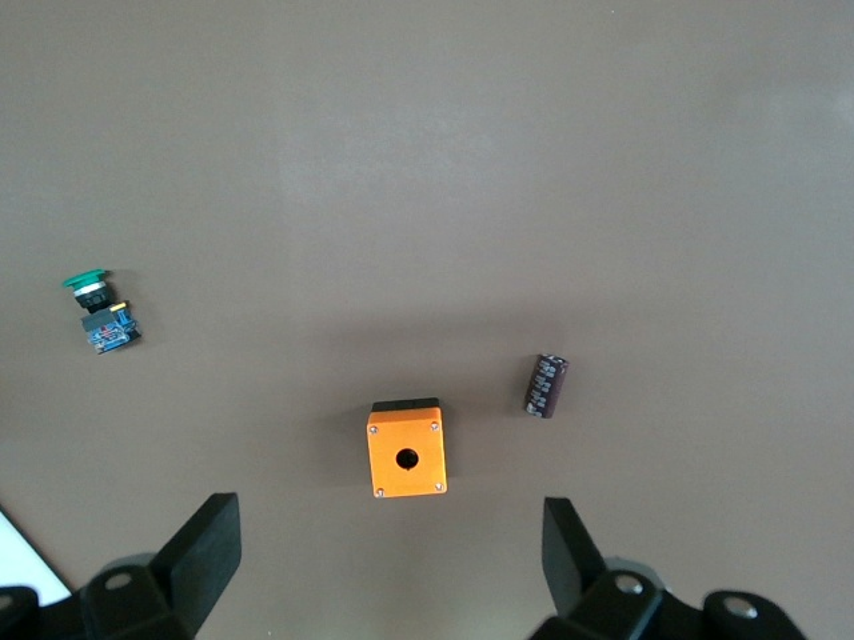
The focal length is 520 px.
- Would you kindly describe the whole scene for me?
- Three objects lie spread out on a plain grey-beige surface: an orange and black box with a round hole in its face, a dark cylinder with pale printing, and a push-button part with a green cap and a blue body. Two black gripper fingers reach in from the bottom corners. A bright, pale patch is visible at the lower left edge.
- So if I just push forward from here, do I pass within 0.046 m of the orange box seen at (406, 454)? (yes/no)
- No
- Along the gripper's pointing direction, would the orange box seen at (406, 454) lie beyond a 0.54 m advance? (yes/no)
- No
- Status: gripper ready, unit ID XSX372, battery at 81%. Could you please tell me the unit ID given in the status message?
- The unit ID is XSX372.
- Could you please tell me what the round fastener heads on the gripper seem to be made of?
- Shiny metal.
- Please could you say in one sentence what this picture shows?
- It shows a gripper's view of a plain grey-beige surface holding an orange box with a round hole, a small dark cylinder and a green-capped push-button part.
